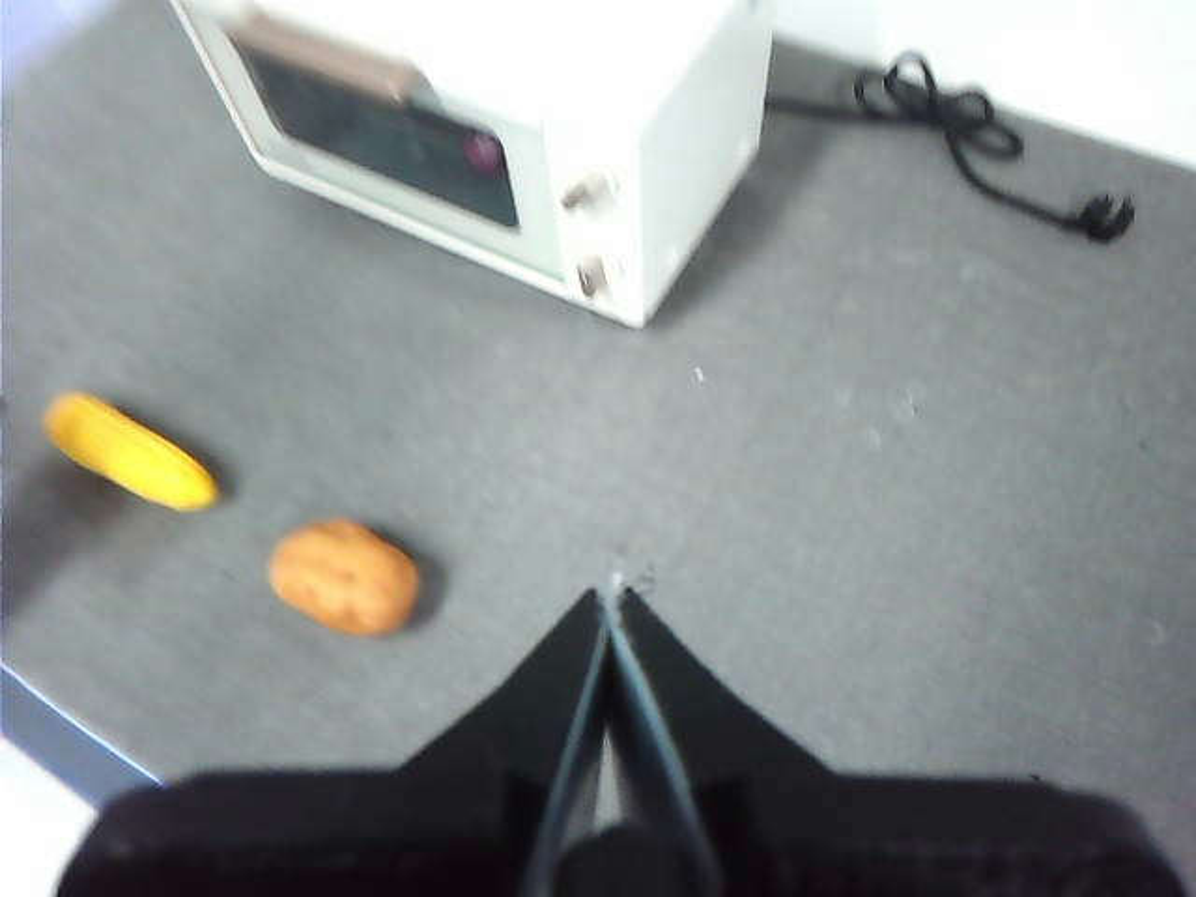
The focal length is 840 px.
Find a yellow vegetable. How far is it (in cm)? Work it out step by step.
Position in the image: (94, 434)
Endpoints: (115, 481), (147, 428)
Span in pixels = sqrt((147 - 115)^2 + (481 - 428)^2) = 62 px
Real span: about 4.0 cm
Distance = focal length * real span / span in pixels = 840 * 4.0 / 62 = 54.2 cm
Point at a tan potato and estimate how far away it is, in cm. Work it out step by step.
Position in the image: (333, 570)
Endpoints: (281, 541), (410, 612)
Span in pixels = sqrt((410 - 281)^2 + (612 - 541)^2) = 147 px
Real span: about 9.1 cm
Distance = focal length * real span / span in pixels = 840 * 9.1 / 147 = 52.0 cm
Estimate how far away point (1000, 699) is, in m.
0.50
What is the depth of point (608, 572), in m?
0.55
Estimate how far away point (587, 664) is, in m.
0.10
